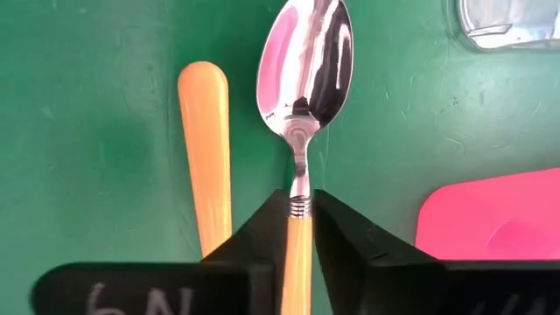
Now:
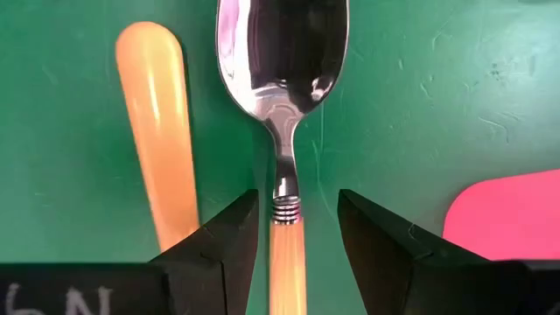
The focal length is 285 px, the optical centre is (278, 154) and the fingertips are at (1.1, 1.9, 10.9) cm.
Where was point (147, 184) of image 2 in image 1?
[194, 187]
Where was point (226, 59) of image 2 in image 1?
[263, 92]
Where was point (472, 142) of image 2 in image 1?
[438, 154]
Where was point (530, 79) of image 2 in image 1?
[480, 108]
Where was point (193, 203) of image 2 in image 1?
[228, 202]
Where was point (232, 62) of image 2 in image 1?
[267, 93]
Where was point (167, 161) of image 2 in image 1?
[213, 168]
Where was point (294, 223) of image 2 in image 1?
[304, 218]
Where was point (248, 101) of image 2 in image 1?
[273, 121]
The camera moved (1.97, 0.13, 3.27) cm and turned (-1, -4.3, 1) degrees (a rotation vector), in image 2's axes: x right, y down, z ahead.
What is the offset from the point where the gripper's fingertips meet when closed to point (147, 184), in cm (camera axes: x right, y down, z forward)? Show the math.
Match in image 1: (194, 187)
Lens distortion: small
Corrected for the turn = (194, 187) rotated by (1, 4.3, -1) degrees = (217, 183)
Shift in x = 217 - 147 = 70 px
Pixels from centre = 217 - 278 = -61 px
Depth = (focal length · move right - pixels from centre · move ahead) / shift = (285 · 1.97 - (-61) · 3.27) / 70 = (561.45 - (-199.47)) / 70 = 760.92 / 70 = 10.9 cm
Right of the camera = (x - centre x) · depth / focal length = (147 - 278) · 10.9 / 285 = -5.0 cm
Down from the camera = (y - centre y) · depth / focal length = (184 - 154) · 10.9 / 285 = 1.1 cm
From the fingertips = (right, down, depth) - fingertips = (-5.0, 1.1, 10.9) - (1.1, 1.9, 10.9) = (-6.1, -0.8, 0.0) cm
Between the fingers? no
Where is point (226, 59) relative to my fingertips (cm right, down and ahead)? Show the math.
Match in image 1: (263, 92)
Lens distortion: small
Corrected for the turn = (263, 92) rotated by (1, 4.3, -1) degrees = (283, 87)
Shift in x = 283 - 226 = 57 px
Pixels from centre = 283 - 278 = 5 px
Depth = (focal length · move right - pixels from centre · move ahead) / shift = (285 · 1.97 - 5 · 3.27) / 57 = (561.45 - 16.35) / 57 = 545.1 / 57 = 9.6 cm
Right of the camera = (x - centre x) · depth / focal length = (226 - 278) · 9.6 / 285 = -1.8 cm
Down from the camera = (y - centre y) · depth / focal length = (59 - 154) · 9.6 / 285 = -3.2 cm
From the fingertips = (right, down, depth) - fingertips = (-1.8, -3.2, 9.6) - (1.1, 1.9, 10.9) = (-2.9, -5.1, -1.3) cm
Between the fingers? no
